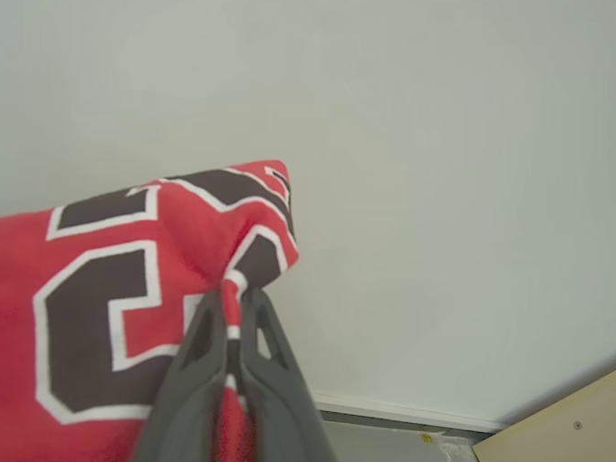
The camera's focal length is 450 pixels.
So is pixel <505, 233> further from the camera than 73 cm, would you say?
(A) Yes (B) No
B
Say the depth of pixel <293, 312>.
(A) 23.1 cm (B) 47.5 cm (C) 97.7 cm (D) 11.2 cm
B
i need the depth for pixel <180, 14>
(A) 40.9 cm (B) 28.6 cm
B
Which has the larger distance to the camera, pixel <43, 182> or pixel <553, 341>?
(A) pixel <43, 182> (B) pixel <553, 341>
B
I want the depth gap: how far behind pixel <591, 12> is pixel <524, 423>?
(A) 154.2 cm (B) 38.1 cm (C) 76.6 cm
B
